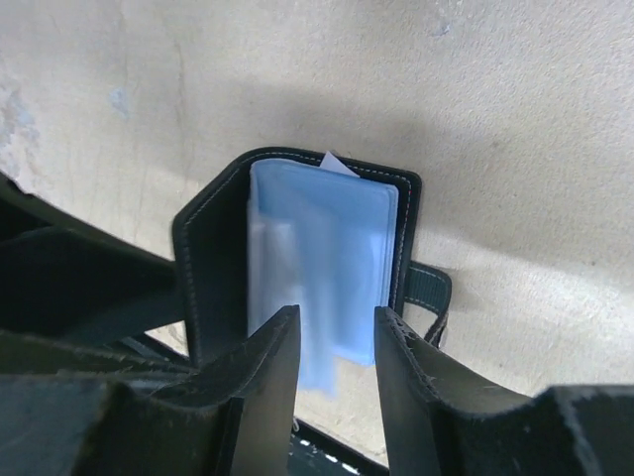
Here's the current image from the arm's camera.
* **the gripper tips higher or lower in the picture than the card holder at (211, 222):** lower
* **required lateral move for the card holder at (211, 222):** left
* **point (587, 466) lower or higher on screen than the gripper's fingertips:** lower
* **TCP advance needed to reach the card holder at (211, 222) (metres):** 0.035
